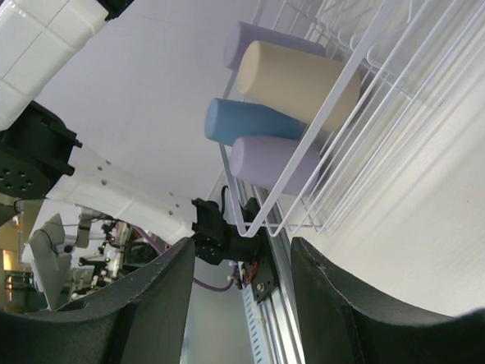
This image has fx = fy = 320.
In the left-right direction, how far is the rack at <446, 36> from the fingers in centimetres? A rough figure will do. -> 20 centimeters to the right
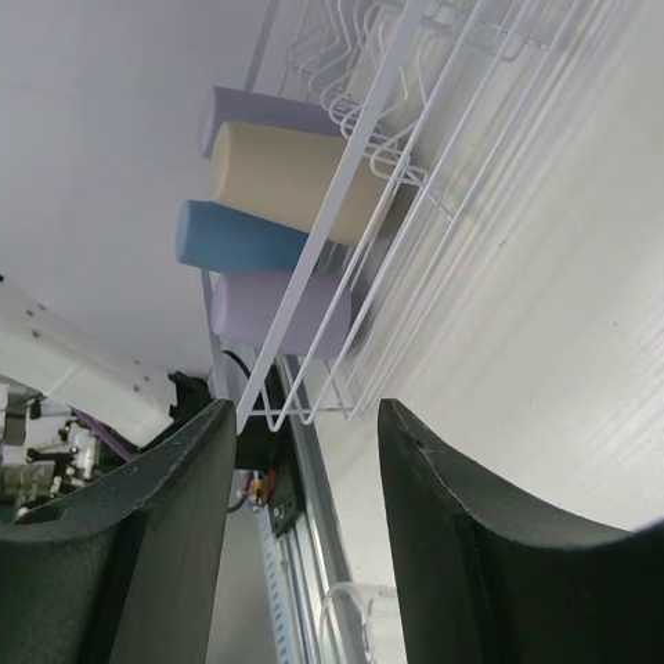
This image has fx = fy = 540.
In the left-right direction, how far is the dish rack at <480, 89> from the fingers in centimetres? A rough figure will do. -> 12 centimeters to the right
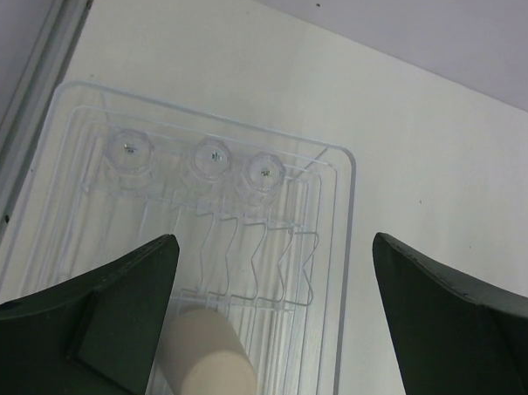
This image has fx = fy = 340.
In the left-right direction, how far is the beige cup at <208, 371> from the fingers in centimetres? A rough figure will do. -> 5 centimeters to the left
